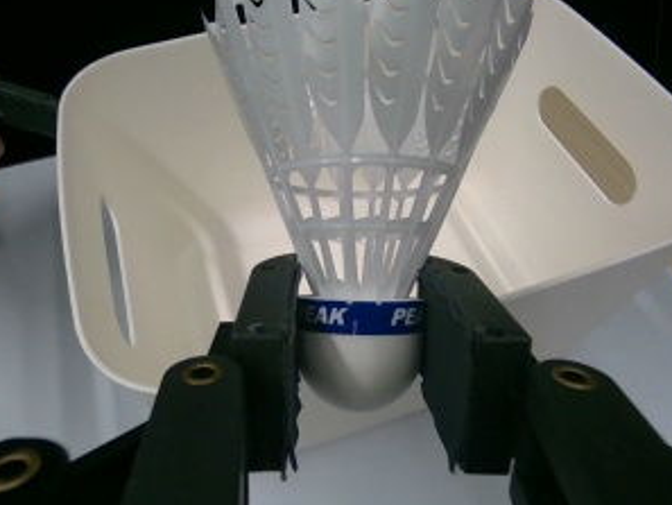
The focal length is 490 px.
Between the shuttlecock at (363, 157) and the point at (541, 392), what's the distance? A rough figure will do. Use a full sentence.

The Euclidean distance from the shuttlecock at (363, 157) to the point at (541, 392) measures 39 mm.

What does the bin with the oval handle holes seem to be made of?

It seems to be made of smooth plastic.

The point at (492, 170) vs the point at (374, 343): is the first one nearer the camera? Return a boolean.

False

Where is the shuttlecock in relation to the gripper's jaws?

Between the two jaws

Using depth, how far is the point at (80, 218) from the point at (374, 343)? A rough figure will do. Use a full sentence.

Measured point to point, the point at (80, 218) and the point at (374, 343) are 155 mm apart.

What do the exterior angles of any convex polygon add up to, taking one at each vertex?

They always add up to 360 degrees.

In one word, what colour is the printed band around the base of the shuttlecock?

Blue

